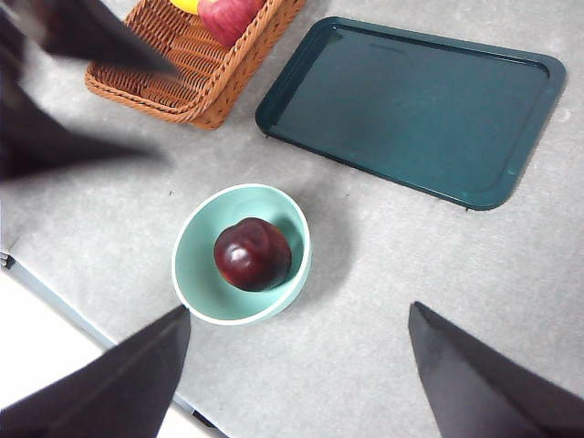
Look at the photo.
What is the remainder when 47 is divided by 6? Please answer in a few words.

The remainder is five.

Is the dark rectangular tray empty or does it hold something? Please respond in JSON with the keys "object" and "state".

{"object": "dark rectangular tray", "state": "empty"}

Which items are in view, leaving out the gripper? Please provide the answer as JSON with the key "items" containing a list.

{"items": ["brown woven basket", "red fruit-like object in the basket", "yellow object in the basket", "dark teal rectangular tray", "light green bowl", "dark red round fruit in the bowl"]}

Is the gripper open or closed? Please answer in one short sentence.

The gripper is open.

distance camera the spot at pixel (90, 160)
Use cm. Write numbers in words.

twenty-one centimetres

